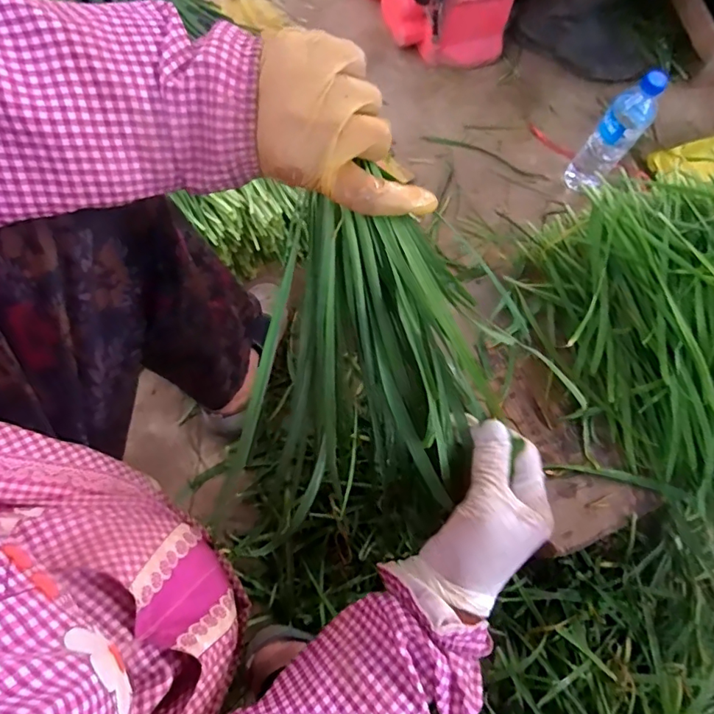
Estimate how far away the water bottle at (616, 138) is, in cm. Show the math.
Opposite edges: (665, 73), (569, 189)
True size ≈ 23.3 cm
Size in the image = √((665 − 569)² + (189 − 73)²) = 151 px
Focal length ≈ 500 px
Distance from the camera = focal length × true size / size in the image = 500 × 23.3 / 151 = 77.2 cm
